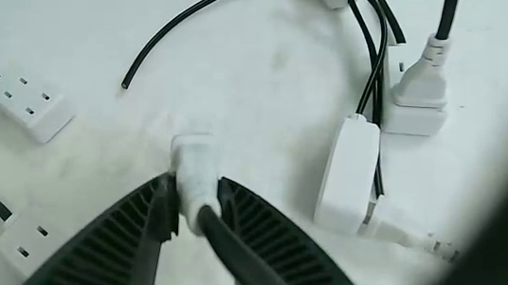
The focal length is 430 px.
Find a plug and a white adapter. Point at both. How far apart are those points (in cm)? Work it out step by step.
Plug: pixel (29, 240), depth ≈ 21.8 cm
White adapter: pixel (33, 102), depth ≈ 25.0 cm
Offset in the image plane ≈ 7.1 cm
Depth offset = 25.0 - 21.8 = 3.2 cm
Straight-line distance = sqrt(offset in the image plane^2 + depth offset^2) = sqrt(7.1^2 + 3.2^2) = 7.8 cm
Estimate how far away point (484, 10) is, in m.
0.262
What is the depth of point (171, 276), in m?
0.215
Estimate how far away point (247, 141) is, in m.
0.245
